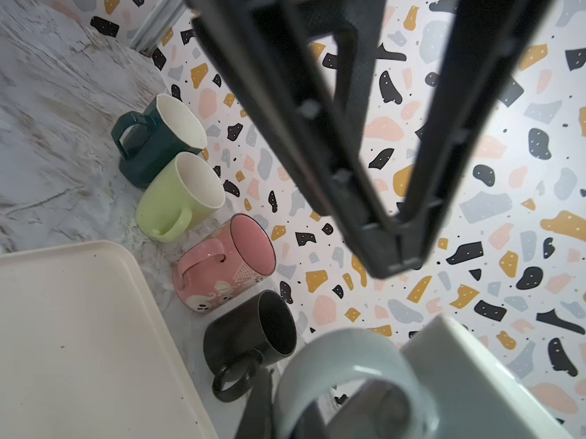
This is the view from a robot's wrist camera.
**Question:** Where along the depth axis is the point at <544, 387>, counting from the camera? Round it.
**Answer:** 48 cm

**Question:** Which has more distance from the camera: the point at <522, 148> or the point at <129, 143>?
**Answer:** the point at <522, 148>

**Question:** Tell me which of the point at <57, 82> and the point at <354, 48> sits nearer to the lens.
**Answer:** the point at <354, 48>

